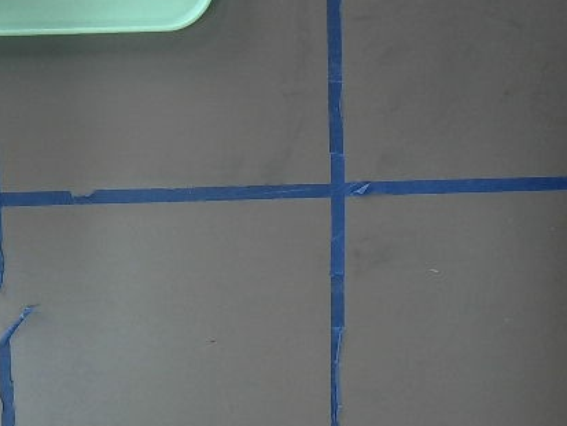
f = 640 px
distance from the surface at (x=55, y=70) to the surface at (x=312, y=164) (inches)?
Close to 7.4 inches.
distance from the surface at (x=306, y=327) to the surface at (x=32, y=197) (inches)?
Close to 8.6 inches.
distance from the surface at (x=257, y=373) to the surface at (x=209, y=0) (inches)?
Close to 10.4 inches.
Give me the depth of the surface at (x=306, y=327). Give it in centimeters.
It's 46.9 centimeters away.
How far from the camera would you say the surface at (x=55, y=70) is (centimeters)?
43.7 centimeters or so.
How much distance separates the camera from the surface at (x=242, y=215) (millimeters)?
The camera is 458 millimeters from the surface at (x=242, y=215).
